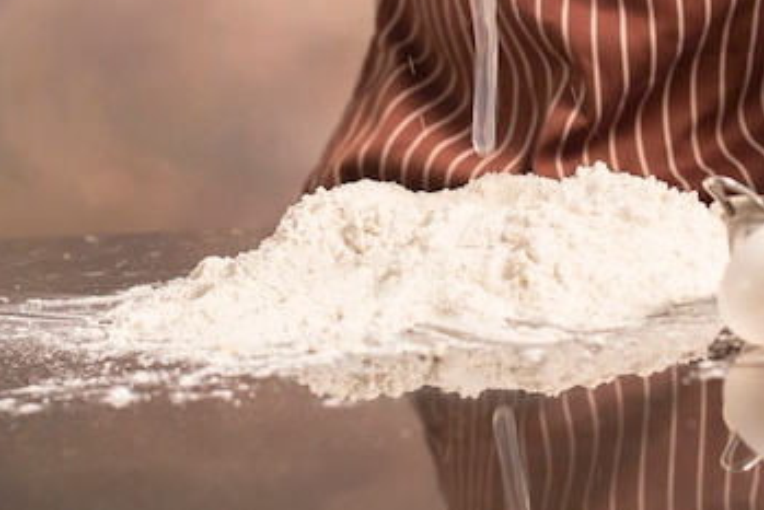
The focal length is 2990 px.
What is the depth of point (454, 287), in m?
1.30
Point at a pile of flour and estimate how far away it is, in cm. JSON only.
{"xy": [438, 270], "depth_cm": 132.0}
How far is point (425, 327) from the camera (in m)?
1.28
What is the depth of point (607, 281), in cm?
130.2
